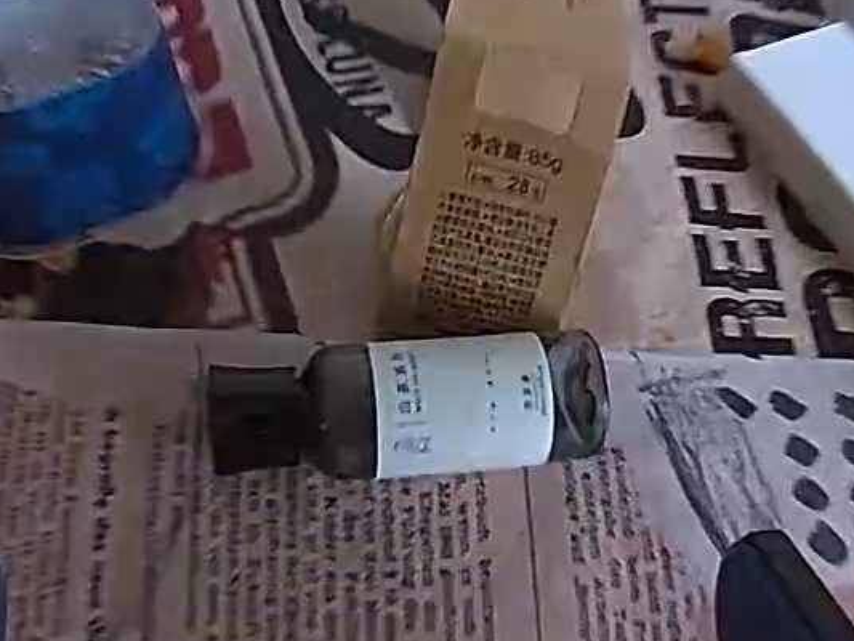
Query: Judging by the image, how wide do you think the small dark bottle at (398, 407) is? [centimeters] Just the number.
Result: 2.6
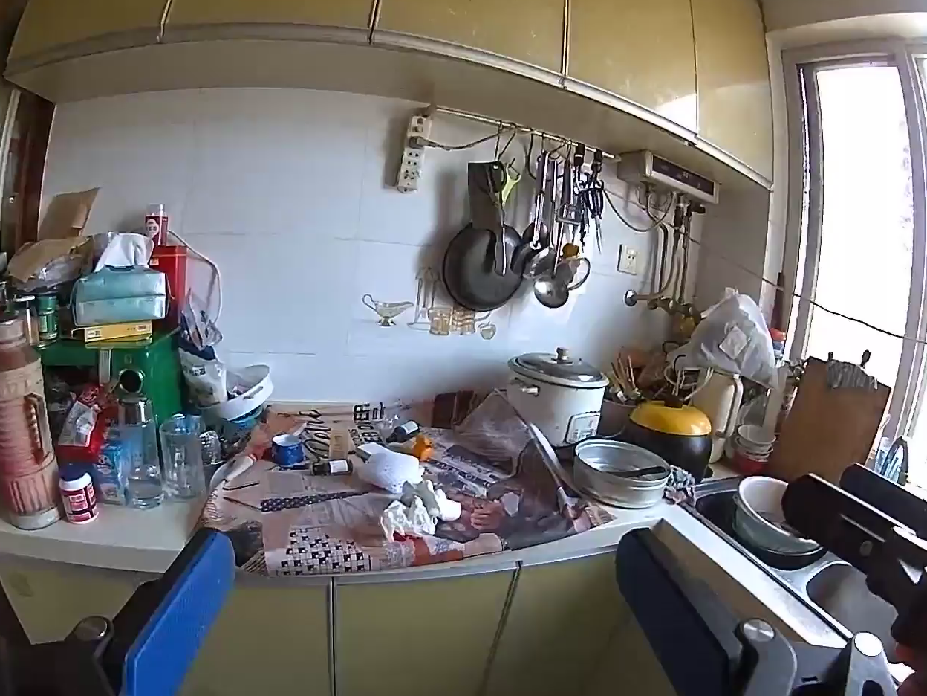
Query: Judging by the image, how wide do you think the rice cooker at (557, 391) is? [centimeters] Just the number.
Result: 24.0
